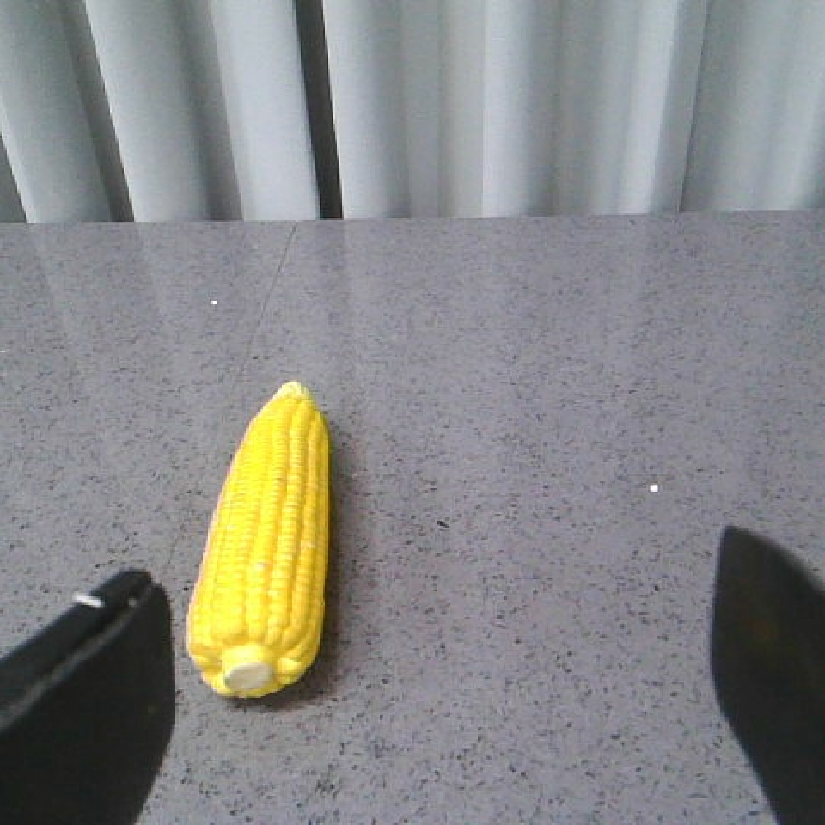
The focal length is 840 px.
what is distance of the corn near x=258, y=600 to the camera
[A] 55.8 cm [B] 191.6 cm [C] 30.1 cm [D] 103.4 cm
C
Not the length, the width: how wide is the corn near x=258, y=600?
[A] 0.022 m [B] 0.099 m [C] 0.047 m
C
